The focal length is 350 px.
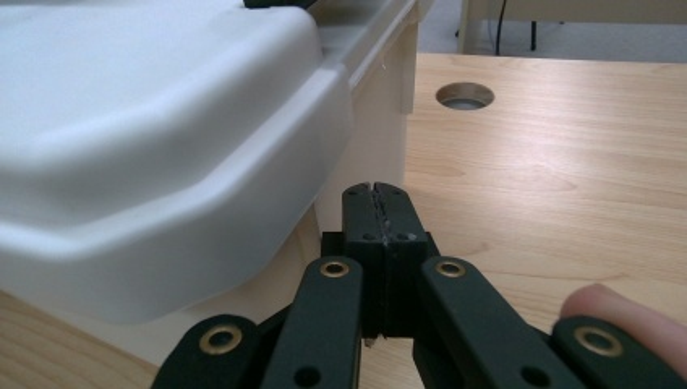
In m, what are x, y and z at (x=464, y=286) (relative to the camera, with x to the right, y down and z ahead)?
(0.024, 0.018, 0.069)

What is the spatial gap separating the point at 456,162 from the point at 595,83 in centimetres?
16.3

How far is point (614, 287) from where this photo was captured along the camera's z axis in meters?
0.169

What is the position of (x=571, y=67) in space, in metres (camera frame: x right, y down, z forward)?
(0.212, -0.118, 0.322)

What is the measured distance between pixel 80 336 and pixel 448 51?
1862 mm

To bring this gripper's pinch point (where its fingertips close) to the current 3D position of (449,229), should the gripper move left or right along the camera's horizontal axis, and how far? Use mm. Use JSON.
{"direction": "right", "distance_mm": 54}

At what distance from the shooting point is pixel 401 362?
157 millimetres

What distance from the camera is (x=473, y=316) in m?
0.060

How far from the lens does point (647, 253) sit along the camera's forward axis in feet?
0.589

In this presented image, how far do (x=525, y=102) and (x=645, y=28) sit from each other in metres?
2.058

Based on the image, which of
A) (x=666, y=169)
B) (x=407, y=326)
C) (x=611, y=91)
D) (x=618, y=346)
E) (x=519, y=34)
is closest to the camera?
(x=618, y=346)

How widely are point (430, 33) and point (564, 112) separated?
1872mm

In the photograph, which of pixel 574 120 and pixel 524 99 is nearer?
pixel 574 120

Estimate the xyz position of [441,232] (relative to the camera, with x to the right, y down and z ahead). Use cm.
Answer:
(5.8, 2.2, 20.5)

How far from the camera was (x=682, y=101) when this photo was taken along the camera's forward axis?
267 millimetres

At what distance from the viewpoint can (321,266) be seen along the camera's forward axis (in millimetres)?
75

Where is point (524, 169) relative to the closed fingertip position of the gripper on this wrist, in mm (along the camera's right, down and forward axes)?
(113, -26, 123)

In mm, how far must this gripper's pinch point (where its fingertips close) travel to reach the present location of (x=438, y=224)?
110

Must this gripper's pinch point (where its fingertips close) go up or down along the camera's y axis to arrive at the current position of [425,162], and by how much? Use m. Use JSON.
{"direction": "up", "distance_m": 0.032}

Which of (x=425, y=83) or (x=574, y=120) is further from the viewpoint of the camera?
(x=425, y=83)

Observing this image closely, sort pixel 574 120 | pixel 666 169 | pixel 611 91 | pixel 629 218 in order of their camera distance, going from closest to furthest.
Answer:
pixel 629 218 < pixel 666 169 < pixel 574 120 < pixel 611 91

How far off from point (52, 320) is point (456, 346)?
0.761 feet

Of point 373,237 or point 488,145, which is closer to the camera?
point 373,237

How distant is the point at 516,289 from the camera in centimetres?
17.5

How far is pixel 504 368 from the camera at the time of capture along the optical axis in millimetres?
49

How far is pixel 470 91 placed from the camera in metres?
0.322

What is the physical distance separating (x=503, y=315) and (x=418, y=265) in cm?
2.3
